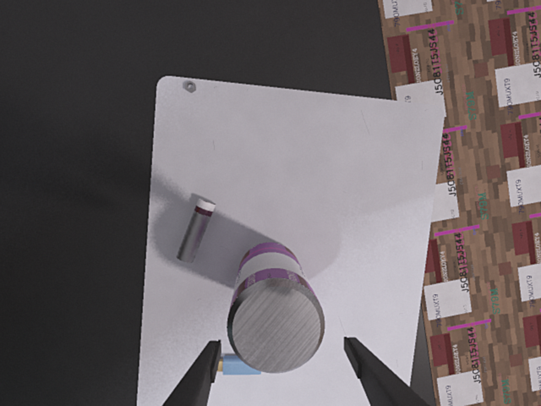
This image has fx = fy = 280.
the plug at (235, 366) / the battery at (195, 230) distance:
15.4 cm
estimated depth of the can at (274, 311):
18.3 cm
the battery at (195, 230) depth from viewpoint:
28.1 cm
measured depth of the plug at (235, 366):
30.1 cm
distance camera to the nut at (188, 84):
28.6 cm
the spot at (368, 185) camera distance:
30.4 cm
